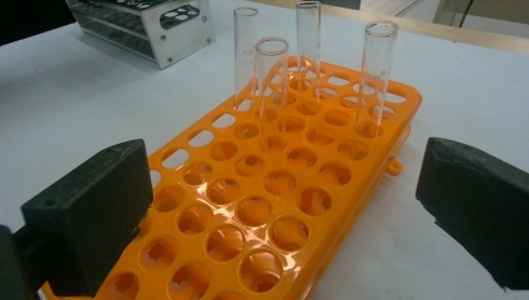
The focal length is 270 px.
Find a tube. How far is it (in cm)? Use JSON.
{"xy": [382, 29], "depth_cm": 13.0}
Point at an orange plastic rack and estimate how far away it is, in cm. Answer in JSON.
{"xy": [253, 211], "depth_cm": 14.6}
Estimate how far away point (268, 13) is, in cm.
47.6
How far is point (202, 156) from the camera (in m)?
0.172
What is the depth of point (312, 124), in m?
0.184
